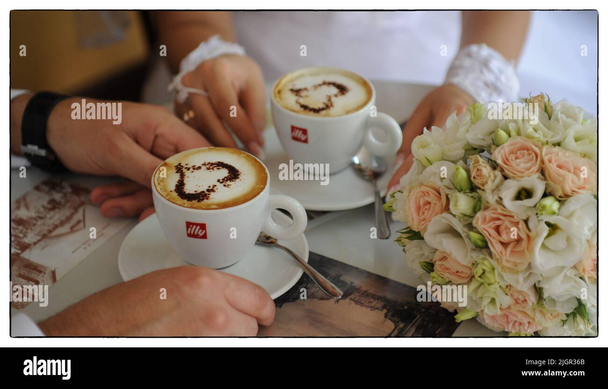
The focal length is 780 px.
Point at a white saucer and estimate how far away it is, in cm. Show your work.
Position in the image: (251, 267)
Edges: (119, 250), (307, 259)
Span in the image = √((307 − 119)² + (259 − 250)²) = 188 px
Physical span ≈ 16.2 cm
Depth = focal length × physical span / span in the image = 780 × 16.2 / 188 = 67.2 cm
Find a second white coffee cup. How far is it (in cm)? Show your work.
Position in the image: (334, 131)
Edges: (274, 126), (401, 137)
Span in the image = √((401 − 274)² + (137 − 126)²) = 127 px
Physical span ≈ 12.6 cm
Depth = focal length × physical span / span in the image = 780 × 12.6 / 127 = 77.4 cm
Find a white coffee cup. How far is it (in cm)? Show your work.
Position in the image: (225, 226)
Edges: (164, 233), (306, 218)
Span in the image = √((306 − 164)² + (233 − 218)²) = 143 px
Physical span ≈ 11.7 cm
Depth = focal length × physical span / span in the image = 780 × 11.7 / 143 = 63.8 cm
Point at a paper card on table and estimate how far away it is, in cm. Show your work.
Position in the image: (356, 307)
Edges: (276, 301), (453, 314)
Span in the image = √((453 − 276)² + (314 − 301)²) = 177 px
Physical span ≈ 14.8 cm
Depth = focal length × physical span / span in the image = 780 × 14.8 / 177 = 65.2 cm
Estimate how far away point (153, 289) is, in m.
0.626
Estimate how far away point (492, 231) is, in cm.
58.2
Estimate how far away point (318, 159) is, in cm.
77.0
